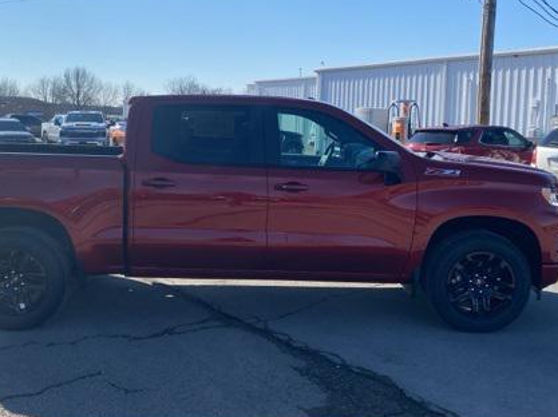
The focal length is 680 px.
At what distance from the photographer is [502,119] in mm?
26119

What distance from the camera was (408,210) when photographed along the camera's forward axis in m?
5.56

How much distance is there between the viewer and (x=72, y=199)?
5.30 m

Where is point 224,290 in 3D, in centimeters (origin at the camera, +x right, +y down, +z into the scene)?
(-56, 83, 682)

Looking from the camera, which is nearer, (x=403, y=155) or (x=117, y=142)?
(x=403, y=155)

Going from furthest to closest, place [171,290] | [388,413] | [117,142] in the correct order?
[117,142] → [171,290] → [388,413]

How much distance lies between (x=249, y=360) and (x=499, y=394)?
169 centimetres

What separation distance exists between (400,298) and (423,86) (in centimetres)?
2409

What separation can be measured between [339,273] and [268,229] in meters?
0.70

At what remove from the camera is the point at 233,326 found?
5664 mm

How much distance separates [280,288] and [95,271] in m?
2.14

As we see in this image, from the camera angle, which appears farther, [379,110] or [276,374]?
[379,110]

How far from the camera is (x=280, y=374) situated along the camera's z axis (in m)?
4.66

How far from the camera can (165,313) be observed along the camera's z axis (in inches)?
236

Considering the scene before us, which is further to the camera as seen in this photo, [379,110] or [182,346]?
[379,110]

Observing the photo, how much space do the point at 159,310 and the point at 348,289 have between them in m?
2.04

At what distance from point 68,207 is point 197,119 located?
49.7 inches

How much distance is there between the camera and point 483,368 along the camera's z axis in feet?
16.2

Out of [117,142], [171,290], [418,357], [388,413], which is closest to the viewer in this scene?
[388,413]

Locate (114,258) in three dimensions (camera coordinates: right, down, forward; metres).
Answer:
(-1.35, 0.41, 5.46)

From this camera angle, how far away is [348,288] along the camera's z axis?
7.11 metres

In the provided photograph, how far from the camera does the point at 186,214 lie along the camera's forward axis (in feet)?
17.7

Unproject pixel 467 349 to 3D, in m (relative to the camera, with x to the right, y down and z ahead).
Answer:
(1.45, 1.09, 5.34)
